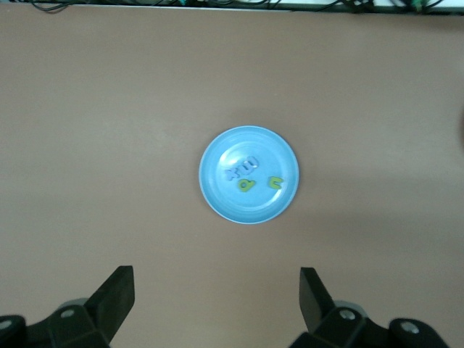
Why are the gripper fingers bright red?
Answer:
They aren't red; they're black.
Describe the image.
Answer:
A round plate holding a few small coloured pieces sits on a plain tabletop, seen from above between the fingers of a black gripper.
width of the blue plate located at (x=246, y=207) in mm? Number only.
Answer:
204
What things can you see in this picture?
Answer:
A blue plate with small blue and yellow-green pieces on it, a beige surface, two black gripper fingers and some dark cables at the top edge.
